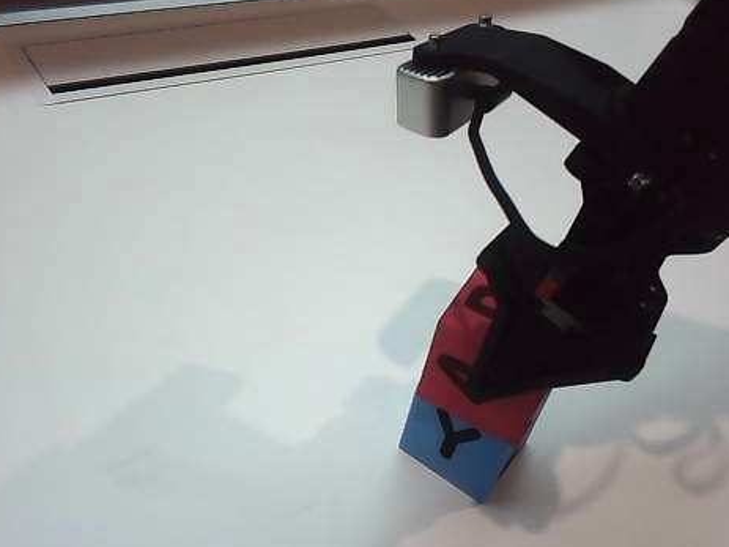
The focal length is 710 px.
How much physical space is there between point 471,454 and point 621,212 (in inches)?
5.53

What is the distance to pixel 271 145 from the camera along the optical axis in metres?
0.565

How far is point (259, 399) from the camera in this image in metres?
0.375

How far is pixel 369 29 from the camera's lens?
75.9cm

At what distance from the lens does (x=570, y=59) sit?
0.873 feet

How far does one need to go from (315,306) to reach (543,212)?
0.704 feet

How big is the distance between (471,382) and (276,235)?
0.737 feet

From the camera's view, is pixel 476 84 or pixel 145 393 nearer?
pixel 476 84

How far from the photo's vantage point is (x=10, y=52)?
0.610 metres

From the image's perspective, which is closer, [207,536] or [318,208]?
[207,536]

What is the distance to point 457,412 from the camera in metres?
0.323

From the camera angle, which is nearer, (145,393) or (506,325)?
(506,325)

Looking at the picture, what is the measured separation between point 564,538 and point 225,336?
20.7 cm

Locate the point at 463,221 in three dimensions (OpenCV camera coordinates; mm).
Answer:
(73, -38, 528)

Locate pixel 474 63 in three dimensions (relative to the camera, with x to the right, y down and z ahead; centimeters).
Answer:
(4.1, -7.7, 26.9)

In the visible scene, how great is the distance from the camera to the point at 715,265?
1.744 ft

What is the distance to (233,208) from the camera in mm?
496

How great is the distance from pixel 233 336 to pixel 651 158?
0.816ft

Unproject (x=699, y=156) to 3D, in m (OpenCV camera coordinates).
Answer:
(0.105, -0.036, 0.229)

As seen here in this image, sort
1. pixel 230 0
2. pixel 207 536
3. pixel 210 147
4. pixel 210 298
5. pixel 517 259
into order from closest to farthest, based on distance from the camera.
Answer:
1. pixel 517 259
2. pixel 207 536
3. pixel 210 298
4. pixel 210 147
5. pixel 230 0

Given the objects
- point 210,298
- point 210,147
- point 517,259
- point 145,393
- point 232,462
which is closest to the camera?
point 517,259

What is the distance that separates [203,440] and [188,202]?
0.200m

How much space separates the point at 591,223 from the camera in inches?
10.01
